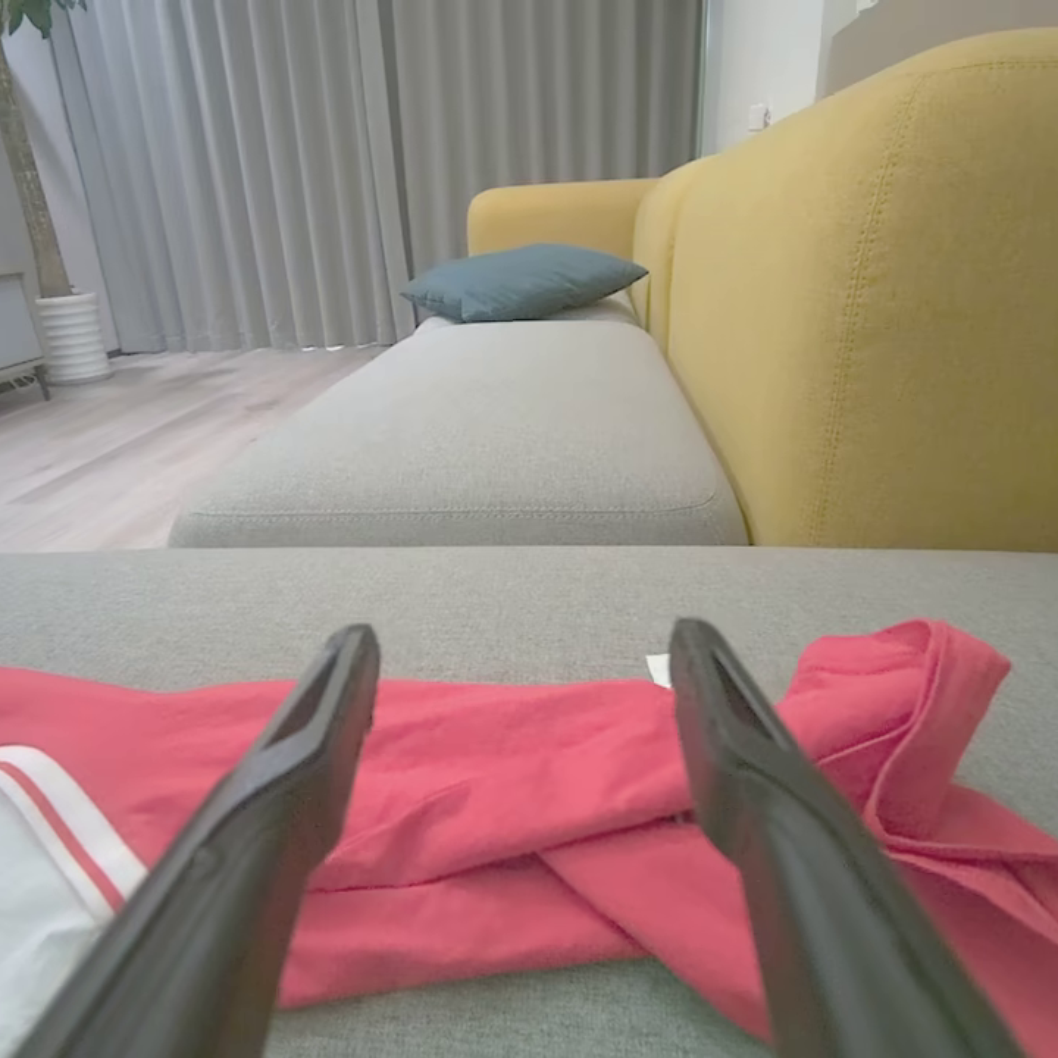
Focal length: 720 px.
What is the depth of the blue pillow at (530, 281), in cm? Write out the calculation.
Actual size: about 53.4 cm
Edges: (417, 304), (631, 262)
Size in the image = sqrt((631 - 417)^2 + (304 - 262)^2) = 218 px
Distance from the camera = focal length * actual size / size in the image = 720 * 53.4 / 218 = 176.4 cm
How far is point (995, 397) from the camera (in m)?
0.499
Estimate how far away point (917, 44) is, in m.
1.056
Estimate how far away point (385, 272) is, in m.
3.571
